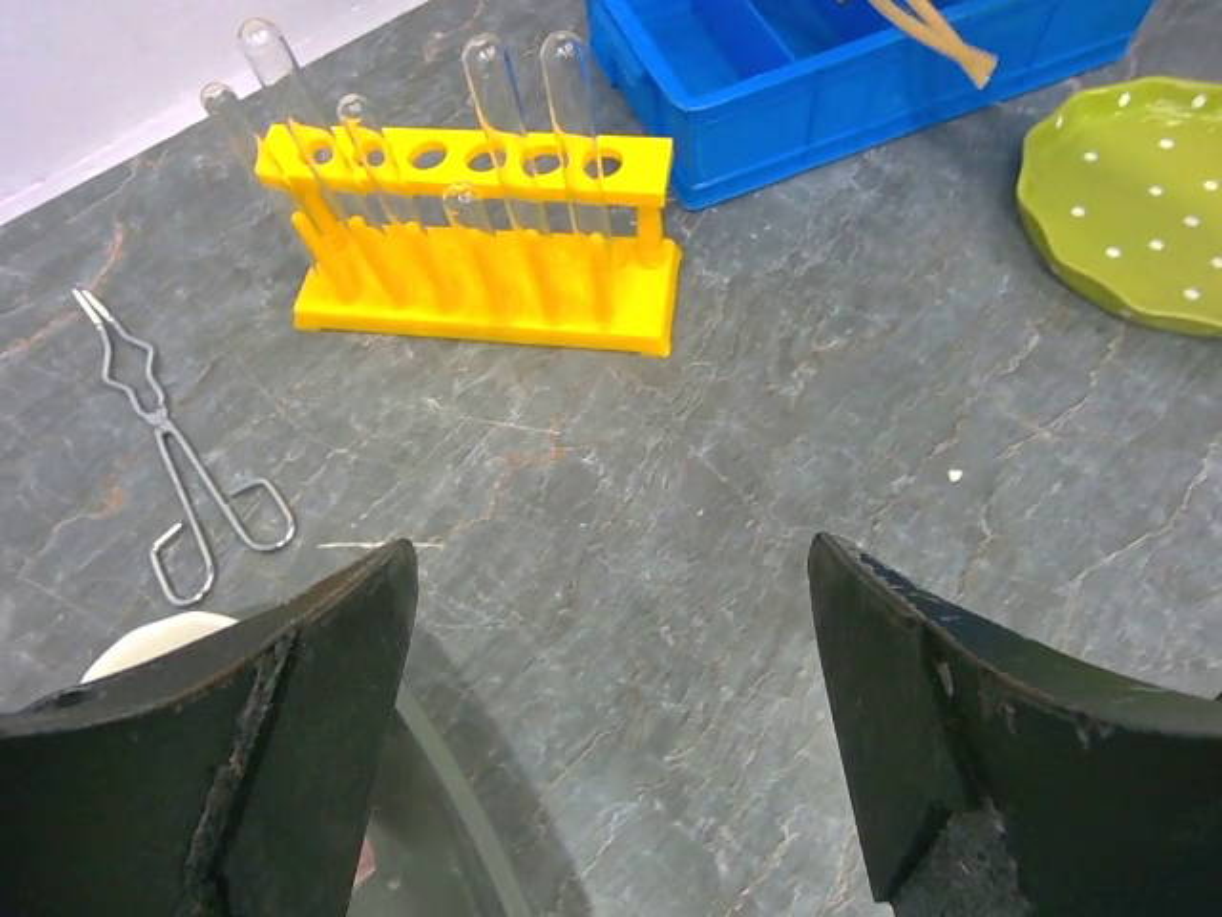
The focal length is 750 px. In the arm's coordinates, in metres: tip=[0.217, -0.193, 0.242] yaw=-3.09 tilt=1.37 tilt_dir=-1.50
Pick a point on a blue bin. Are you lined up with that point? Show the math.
Blue bin: pixel (766, 90)
Where the gripper would land if lowered vertically: (661, 728)
Error right in the picture: about 0.073 m
Error up in the picture: about 0.324 m
Picture right, in the arm's axes = (cos(yaw), sin(yaw)) = (cos(-3.09), sin(-3.09)) = (-0.999, -0.052)
Picture up, in the arm's axes = (-sin(yaw), cos(yaw)) = (0.052, -0.999)
Move = error right * picture right + error up * picture up = 0.073 * (-0.999, -0.052) + 0.324 * (0.052, -0.999) = (-0.056, -0.327) m
Goal = tip + move = (0.217, -0.193) + (-0.056, -0.327) = (0.161, -0.520) m
Distance to move = sqrt((-0.056)^2 + (-0.327)^2) = 0.332 m
Lined up (within 0.02 m)? 0.332 >= 0.02, so no
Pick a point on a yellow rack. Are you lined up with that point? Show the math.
Yellow rack: pixel (401, 277)
Where the gripper would land if lowered vertically: (661, 728)
Error right in the picture: about -0.148 m
Error up in the picture: about 0.256 m
Picture right, in the arm's axes = (cos(yaw), sin(yaw)) = (cos(-3.09), sin(-3.09)) = (-0.999, -0.052)
Picture up, in the arm's axes = (-sin(yaw), cos(yaw)) = (0.052, -0.999)
Move = error right * picture right + error up * picture up = -0.148 * (-0.999, -0.052) + 0.256 * (0.052, -0.999) = (0.161, -0.248) m
Goal = tip + move = (0.217, -0.193) + (0.161, -0.248) = (0.378, -0.441) m
Distance to move = sqrt(0.161^2 + (-0.248)^2) = 0.296 m
Lined up (within 0.02 m)? 0.296 >= 0.02, so no
